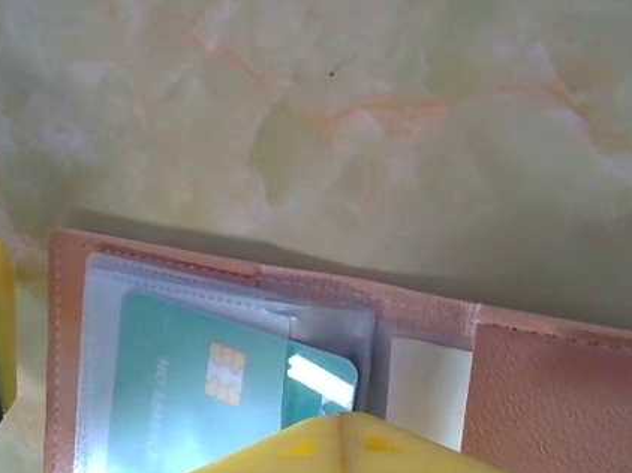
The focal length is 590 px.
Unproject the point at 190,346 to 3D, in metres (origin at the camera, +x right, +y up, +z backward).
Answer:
(-0.028, -0.024, -0.130)

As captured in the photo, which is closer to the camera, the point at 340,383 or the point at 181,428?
the point at 340,383

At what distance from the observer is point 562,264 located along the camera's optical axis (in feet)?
0.315

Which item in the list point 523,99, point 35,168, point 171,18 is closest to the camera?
point 523,99

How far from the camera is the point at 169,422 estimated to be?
5.31 inches

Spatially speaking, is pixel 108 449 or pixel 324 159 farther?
pixel 108 449

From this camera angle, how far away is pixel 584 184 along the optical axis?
0.306 ft

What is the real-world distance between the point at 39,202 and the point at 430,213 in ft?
0.335

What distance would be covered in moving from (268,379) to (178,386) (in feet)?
0.080

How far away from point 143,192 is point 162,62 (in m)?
0.030

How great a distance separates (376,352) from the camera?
0.112m

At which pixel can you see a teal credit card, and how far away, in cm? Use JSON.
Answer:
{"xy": [183, 371], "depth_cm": 13.2}

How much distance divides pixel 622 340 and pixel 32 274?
0.138 meters

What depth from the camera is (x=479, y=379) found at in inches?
4.07

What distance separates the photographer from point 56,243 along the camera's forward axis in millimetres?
149

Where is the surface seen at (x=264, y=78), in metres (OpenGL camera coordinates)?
(-0.011, 0.032, -0.118)

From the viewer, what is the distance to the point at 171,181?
0.131 m

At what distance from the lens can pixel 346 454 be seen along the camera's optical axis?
0.253 ft
